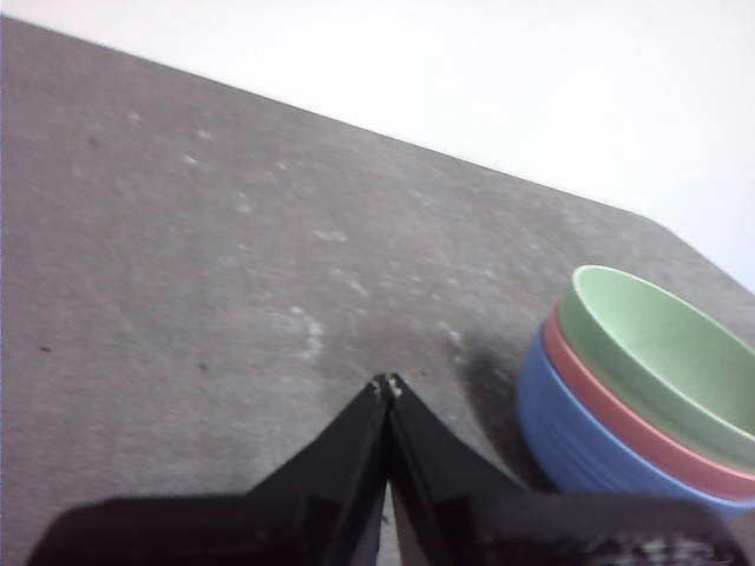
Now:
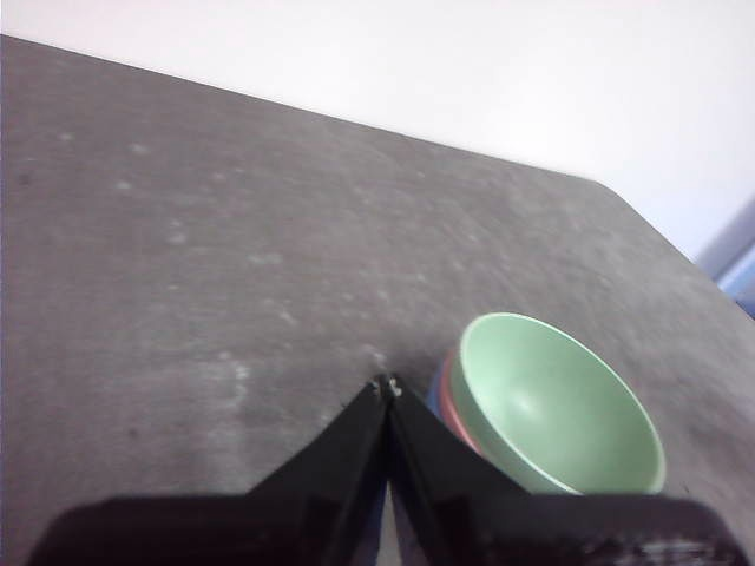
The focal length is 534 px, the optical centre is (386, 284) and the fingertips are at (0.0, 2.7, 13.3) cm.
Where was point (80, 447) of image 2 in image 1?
[146, 372]
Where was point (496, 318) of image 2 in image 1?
[600, 270]
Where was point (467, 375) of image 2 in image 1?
[584, 308]
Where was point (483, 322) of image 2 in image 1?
[587, 270]
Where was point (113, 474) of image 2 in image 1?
[181, 403]
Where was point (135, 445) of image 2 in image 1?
[205, 378]
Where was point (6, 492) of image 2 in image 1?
[66, 404]
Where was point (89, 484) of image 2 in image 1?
[154, 408]
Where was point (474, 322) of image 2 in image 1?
[579, 268]
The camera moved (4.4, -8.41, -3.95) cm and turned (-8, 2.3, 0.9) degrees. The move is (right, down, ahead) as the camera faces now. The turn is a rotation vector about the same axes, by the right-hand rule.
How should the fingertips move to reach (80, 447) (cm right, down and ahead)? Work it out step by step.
Match in image 1: (146, 372)
Lens distortion: small
Corrected for the turn = (146, 372) rotated by (8, -2.3, -0.9) degrees = (124, 302)
Parallax in y = 302 - 447 = -145 px
Pixels from centre = 302 - 284 = 18 px
Depth = (focal length × move down - pixels from centre × move ahead) / parallax = (534 × (-8.41) - 18 × (-3.95)) / (-145) = (-4490.94 - (-71.1)) / (-145) = -4419.84 / (-145) = 30.5 cm
Right of the camera ≈ -17.3 cm
Down from the camera ≈ 9.3 cm
Offset = (right, down, depth) - fingertips = (-17.3, 9.3, 30.5) - (0.0, 2.7, 13.3) = (-17.3, 6.6, 17.2) cm
Between the fingers? no
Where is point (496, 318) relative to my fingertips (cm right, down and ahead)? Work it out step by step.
Match in image 1: (600, 270)
Lens distortion: small
Corrected for the turn = (600, 270) rotated by (8, -2.3, -0.9) degrees = (577, 192)
Parallax in y = 192 - 318 = -126 px
Pixels from centre = 192 - 284 = -92 px
Depth = (focal length × move down - pixels from centre × move ahead) / parallax = (534 × (-8.41) - (-92) × (-3.95)) / (-126) = (-4490.94 - 363.4) / (-126) = -4854.34 / (-126) = 38.5 cm
Right of the camera = (x - centre x) × depth / focal length = (496 - 386) × 38.5 / 534 = 7.9 cm
Down from the camera = (y - centre y) × depth / focal length = (318 - 284) × 38.5 / 534 = 2.5 cm
Offset = (right, down, depth) - fingertips = (7.9, 2.5, 38.5) - (0.0, 2.7, 13.3) = (7.9, -0.2, 25.2) cm
Between the fingers? no
